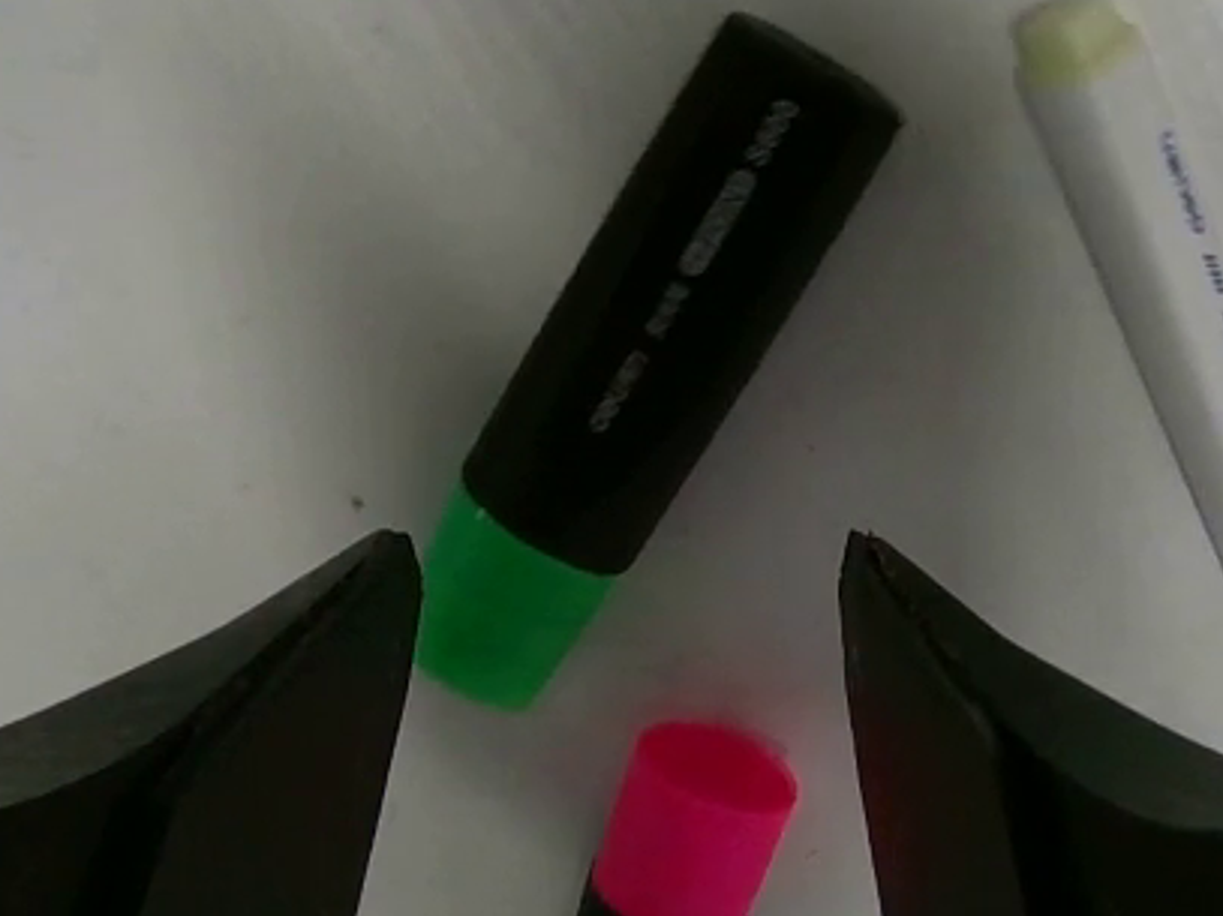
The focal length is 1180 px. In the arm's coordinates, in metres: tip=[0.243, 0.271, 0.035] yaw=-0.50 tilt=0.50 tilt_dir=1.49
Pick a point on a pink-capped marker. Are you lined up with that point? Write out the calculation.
Pink-capped marker: pixel (707, 800)
Going straight down, the gripper lands at: (648, 518)
Offset right in the picture ≈ 0.008 m
Offset up in the picture ≈ -0.049 m
Picture right, in the arm's axes = (cos(yaw), sin(yaw)) = (cos(-0.50), sin(-0.50)) = (0.878, -0.479)
Picture up, in the arm's axes = (-sin(yaw), cos(yaw)) = (0.479, 0.878)
Move = offset right × picture right + offset up × picture up = 0.008 × (0.878, -0.479) + (-0.049) × (0.479, 0.878) = (-0.016, -0.047) m
Goal = tip + move = (0.243, 0.271) + (-0.016, -0.047) = (0.227, 0.224) m
Distance to move = √((-0.016)² + (-0.047)²) = 0.050 m
Lined up (within 0.02 m)? 0.050 ≥ 0.02, so no
